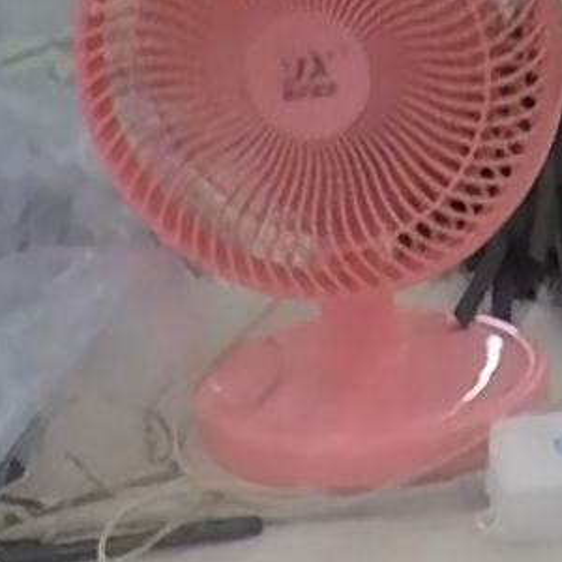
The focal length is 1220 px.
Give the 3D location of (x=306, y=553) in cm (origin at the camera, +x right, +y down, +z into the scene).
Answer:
(1.1, 12.1, 53.8)

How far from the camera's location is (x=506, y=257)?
822 mm

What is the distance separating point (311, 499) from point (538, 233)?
35.5cm

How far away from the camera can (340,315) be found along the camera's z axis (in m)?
0.692

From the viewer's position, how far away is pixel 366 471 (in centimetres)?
59.3

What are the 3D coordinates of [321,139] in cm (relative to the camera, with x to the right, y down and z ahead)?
(1.8, -6.5, 56.6)

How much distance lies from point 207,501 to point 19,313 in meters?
0.128

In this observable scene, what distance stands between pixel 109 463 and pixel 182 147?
17.1 centimetres

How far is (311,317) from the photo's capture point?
27.01 inches

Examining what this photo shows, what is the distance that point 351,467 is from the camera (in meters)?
0.598

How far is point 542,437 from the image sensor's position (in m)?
0.555

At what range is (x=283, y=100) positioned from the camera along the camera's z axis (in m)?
0.563

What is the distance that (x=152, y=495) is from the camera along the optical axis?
600 millimetres

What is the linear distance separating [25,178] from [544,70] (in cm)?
30.3

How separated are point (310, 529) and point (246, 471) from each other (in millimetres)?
68

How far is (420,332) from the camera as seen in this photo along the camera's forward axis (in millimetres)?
699

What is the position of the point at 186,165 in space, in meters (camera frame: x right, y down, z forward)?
(-0.048, -0.058, 0.621)

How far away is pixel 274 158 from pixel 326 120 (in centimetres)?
3.3
